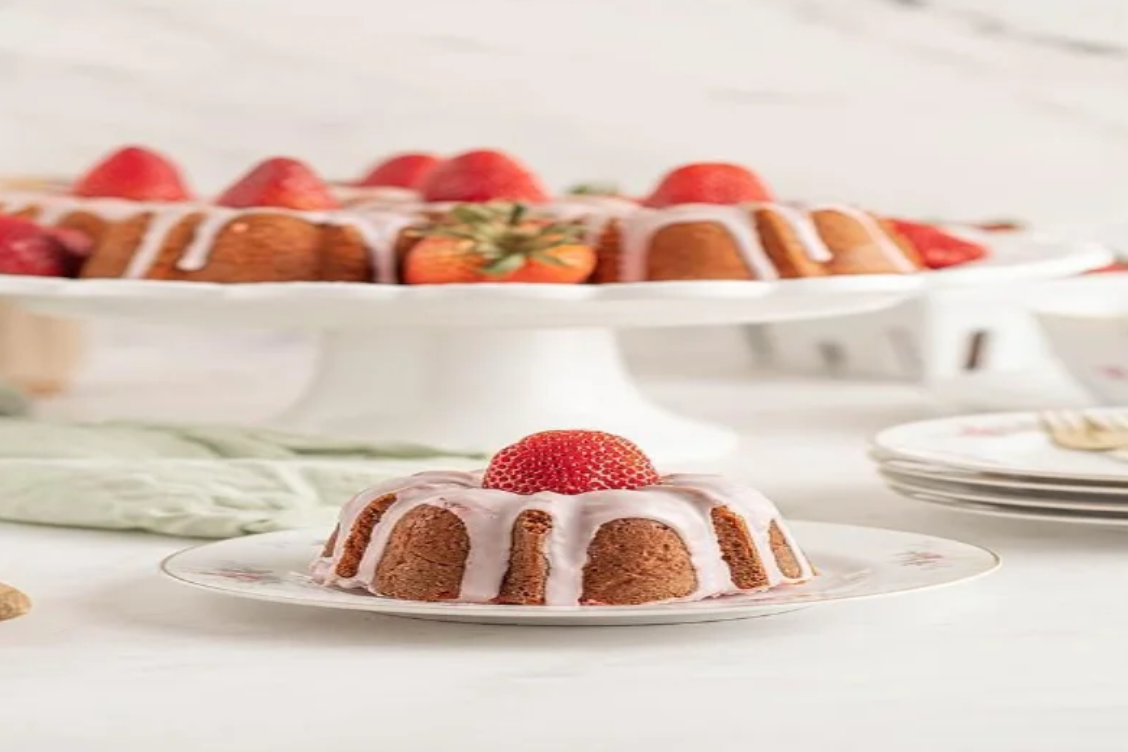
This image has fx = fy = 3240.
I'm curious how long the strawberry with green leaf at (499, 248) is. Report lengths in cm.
4.8 cm
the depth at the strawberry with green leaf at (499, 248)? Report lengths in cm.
84.3 cm
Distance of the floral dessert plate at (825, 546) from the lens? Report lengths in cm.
66.3 cm
